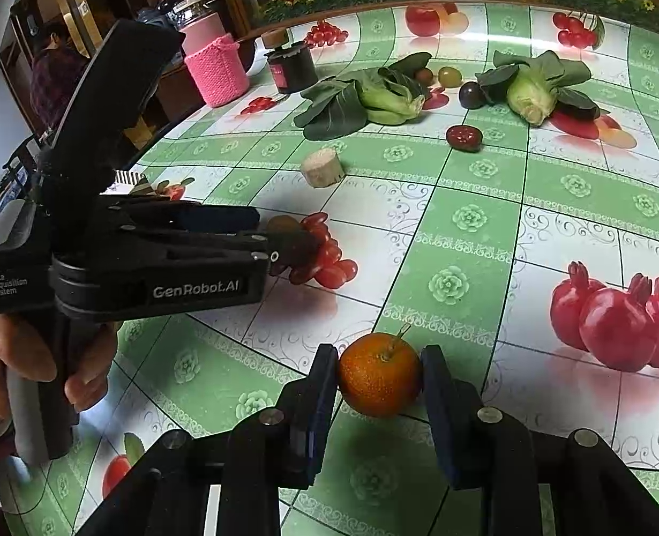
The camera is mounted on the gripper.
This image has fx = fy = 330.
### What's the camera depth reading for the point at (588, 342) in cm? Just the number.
11.7

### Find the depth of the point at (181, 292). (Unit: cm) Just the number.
10.6

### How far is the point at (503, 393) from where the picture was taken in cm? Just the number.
12.0

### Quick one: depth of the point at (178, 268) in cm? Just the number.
10.2

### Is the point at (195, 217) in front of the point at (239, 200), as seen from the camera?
yes

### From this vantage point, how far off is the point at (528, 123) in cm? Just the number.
22.8

